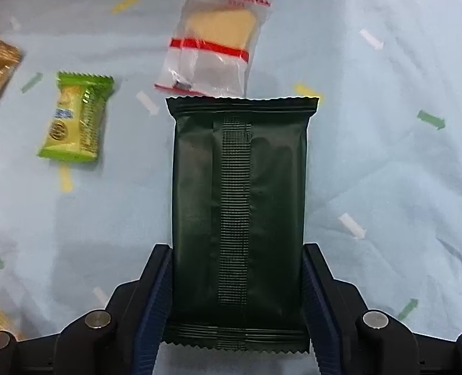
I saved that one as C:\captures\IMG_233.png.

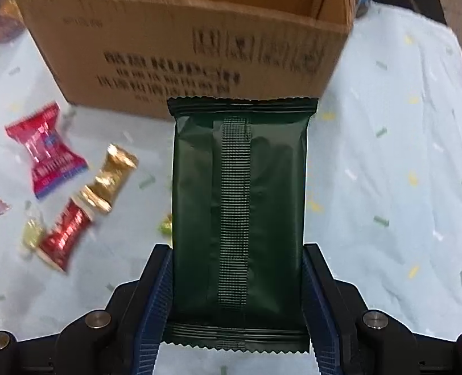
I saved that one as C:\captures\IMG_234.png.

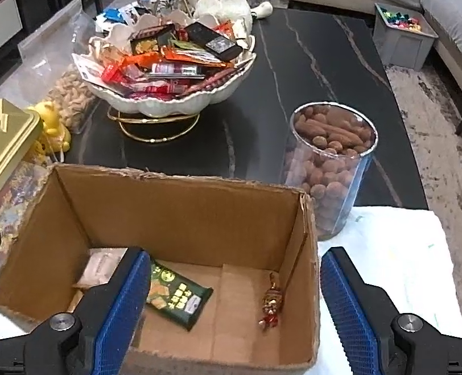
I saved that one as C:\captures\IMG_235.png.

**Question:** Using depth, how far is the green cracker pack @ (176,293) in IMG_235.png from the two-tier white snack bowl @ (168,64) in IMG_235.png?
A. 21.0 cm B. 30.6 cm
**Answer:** B

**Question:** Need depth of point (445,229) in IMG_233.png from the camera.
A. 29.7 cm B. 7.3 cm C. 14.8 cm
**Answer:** C

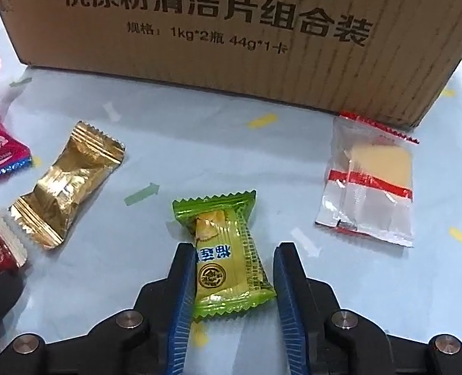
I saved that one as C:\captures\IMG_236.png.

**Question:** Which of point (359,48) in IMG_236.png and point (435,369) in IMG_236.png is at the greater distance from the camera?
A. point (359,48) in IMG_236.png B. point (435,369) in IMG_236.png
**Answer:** A

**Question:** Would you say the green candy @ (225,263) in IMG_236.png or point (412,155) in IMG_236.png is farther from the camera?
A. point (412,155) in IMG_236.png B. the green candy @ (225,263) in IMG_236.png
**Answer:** A

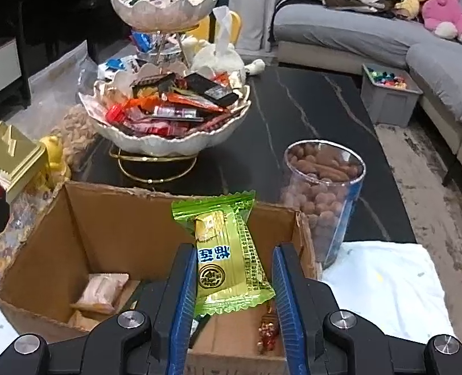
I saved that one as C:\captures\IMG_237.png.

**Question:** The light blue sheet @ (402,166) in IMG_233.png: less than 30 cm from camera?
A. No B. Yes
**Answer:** B

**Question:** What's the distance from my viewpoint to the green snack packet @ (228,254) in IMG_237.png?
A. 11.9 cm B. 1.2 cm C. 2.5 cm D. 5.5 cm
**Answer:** A

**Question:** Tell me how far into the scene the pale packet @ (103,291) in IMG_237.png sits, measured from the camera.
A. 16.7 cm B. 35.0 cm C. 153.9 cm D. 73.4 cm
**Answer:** B

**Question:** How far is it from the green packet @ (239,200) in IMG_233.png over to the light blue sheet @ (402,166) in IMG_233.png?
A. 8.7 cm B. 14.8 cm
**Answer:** A

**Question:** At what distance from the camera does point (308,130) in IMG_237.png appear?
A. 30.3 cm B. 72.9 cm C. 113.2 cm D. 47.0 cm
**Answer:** B

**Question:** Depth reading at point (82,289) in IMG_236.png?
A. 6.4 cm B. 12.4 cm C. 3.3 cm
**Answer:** B

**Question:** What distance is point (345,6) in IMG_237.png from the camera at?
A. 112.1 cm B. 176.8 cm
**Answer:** B

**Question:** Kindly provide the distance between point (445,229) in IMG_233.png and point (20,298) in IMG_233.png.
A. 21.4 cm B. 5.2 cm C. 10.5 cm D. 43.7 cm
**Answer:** A

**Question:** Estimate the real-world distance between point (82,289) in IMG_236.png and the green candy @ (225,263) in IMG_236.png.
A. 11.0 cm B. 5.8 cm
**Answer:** B

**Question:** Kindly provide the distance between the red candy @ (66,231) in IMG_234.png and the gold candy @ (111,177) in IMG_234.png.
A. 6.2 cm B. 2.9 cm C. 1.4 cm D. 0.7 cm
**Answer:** A

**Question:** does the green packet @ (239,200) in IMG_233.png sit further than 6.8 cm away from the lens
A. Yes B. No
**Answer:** A

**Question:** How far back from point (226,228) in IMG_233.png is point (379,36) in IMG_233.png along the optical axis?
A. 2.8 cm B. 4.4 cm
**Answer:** B

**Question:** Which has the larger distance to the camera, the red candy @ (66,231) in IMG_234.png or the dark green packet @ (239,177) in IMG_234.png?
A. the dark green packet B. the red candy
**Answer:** B

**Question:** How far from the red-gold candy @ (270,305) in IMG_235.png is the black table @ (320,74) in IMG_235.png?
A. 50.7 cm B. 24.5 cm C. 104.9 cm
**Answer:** A

